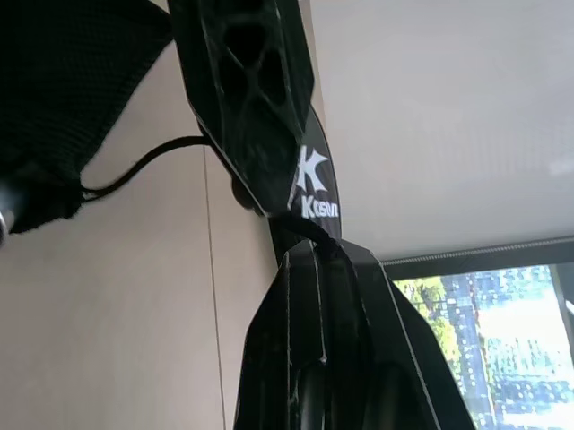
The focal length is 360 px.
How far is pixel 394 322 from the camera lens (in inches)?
2.45

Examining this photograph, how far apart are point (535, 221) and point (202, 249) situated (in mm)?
663

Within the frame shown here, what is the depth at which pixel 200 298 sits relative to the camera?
0.288 meters

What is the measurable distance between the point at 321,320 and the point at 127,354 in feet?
0.649

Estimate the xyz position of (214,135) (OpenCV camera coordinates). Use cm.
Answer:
(-1.3, -1.5, 6.7)

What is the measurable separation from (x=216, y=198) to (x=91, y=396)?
187 millimetres

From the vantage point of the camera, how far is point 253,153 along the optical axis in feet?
0.234

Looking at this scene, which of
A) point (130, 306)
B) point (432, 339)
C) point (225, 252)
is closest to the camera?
point (432, 339)

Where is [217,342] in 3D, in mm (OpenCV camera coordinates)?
(-56, 109, 299)

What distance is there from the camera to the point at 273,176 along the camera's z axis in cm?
7.5

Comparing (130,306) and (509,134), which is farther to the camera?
(509,134)

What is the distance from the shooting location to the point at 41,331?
17.4cm

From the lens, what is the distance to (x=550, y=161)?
65.3 centimetres

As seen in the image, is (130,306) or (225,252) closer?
(130,306)

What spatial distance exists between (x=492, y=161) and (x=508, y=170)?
0.107 feet

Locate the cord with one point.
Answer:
[301, 228]

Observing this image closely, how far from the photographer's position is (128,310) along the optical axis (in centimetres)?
22.2

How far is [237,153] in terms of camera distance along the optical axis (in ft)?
0.227
